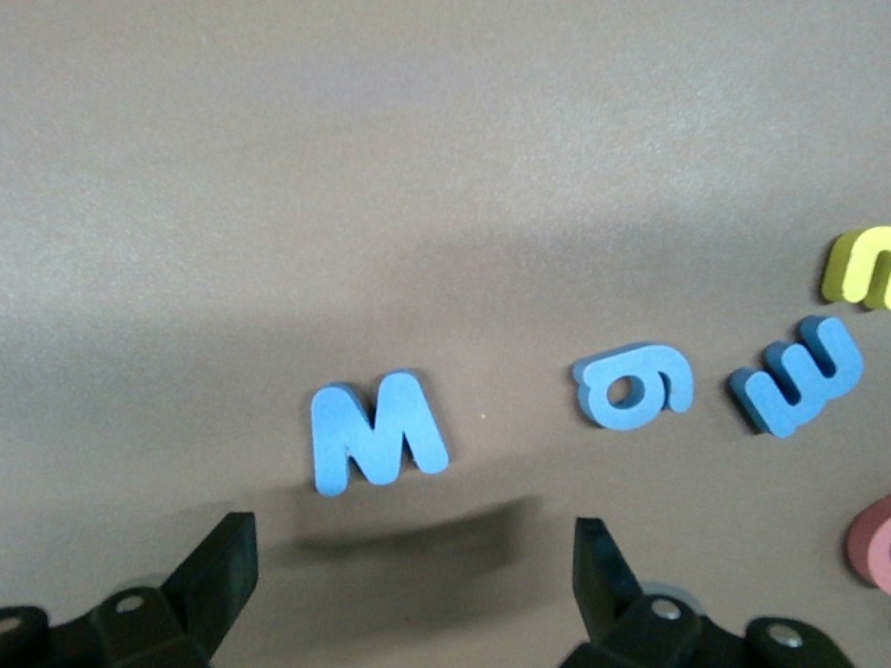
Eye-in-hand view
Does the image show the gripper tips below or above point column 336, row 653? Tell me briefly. In the image, the gripper tips are above point column 336, row 653.
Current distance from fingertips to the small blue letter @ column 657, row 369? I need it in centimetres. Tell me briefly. Approximately 9.0 cm.
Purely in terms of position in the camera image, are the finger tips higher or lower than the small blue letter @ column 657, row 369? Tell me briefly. In the camera image, the finger tips appear lower than the small blue letter @ column 657, row 369.
